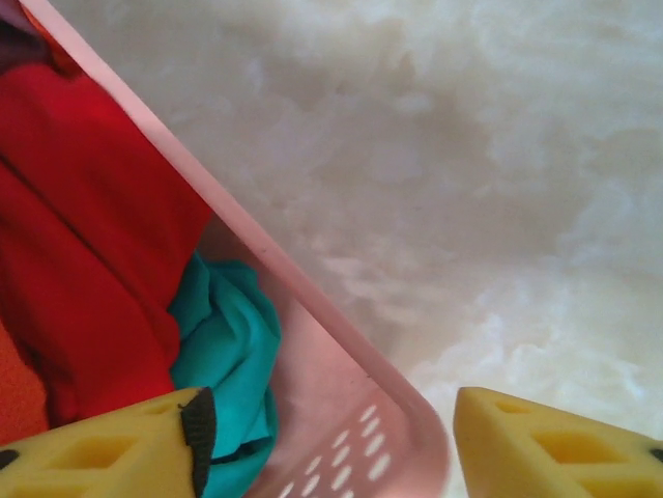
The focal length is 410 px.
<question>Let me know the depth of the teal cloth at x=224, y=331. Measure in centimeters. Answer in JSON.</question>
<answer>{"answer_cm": 16.0}</answer>
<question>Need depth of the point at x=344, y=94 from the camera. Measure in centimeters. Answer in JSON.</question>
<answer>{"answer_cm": 19.9}</answer>
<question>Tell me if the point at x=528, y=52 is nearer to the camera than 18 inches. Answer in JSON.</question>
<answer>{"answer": true}</answer>
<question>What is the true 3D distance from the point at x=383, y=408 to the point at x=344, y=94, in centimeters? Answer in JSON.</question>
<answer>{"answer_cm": 14.8}</answer>
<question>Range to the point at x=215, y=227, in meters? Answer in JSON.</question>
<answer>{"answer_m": 0.196}</answer>
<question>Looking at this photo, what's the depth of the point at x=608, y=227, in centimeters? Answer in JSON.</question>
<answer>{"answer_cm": 18.6}</answer>
